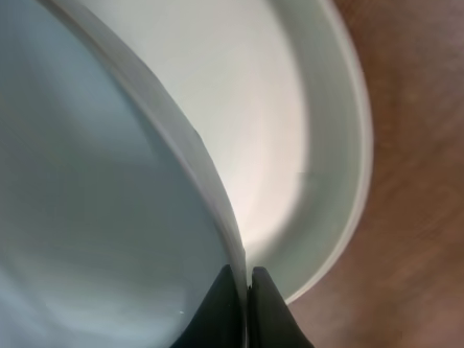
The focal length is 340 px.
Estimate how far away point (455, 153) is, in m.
0.130
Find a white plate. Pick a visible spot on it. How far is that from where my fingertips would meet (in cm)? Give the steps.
Where the fingertips would meet: at (242, 283), depth ≈ 9.5 cm
White plate: at (236, 35), depth ≈ 12.1 cm
Ahead = object depth - fingertip depth = 12.1 - 9.5 = 2.6 cm
Right of the fingertips ≈ -0.2 cm
Down from the fingertips ≈ -7.9 cm
Straight-line distance = sqrt(ahead^2 + right^2 + down^2) = sqrt(2.6^2 + (-0.2)^2 + (-7.9)^2) = 8.3 cm
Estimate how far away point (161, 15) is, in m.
0.121
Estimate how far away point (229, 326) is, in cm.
6.6
